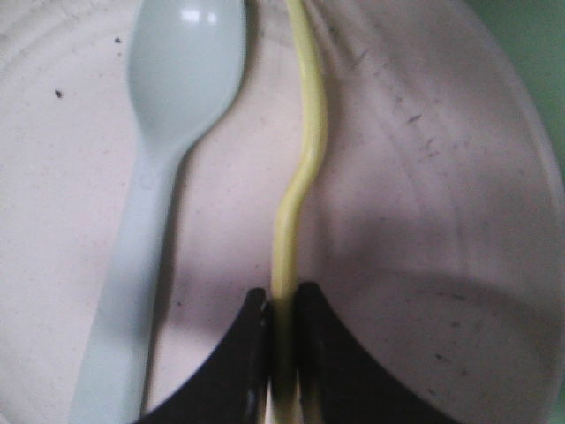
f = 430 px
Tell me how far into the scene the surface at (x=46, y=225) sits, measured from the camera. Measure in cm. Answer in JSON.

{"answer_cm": 13.4}

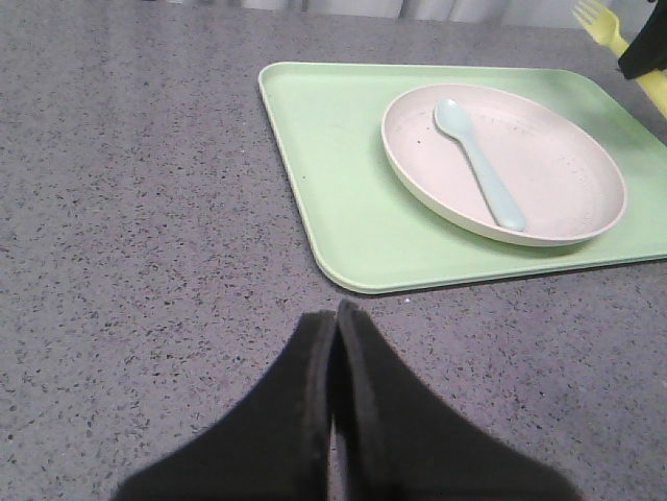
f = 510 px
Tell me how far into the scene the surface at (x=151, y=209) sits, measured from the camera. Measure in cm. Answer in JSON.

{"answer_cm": 33.8}

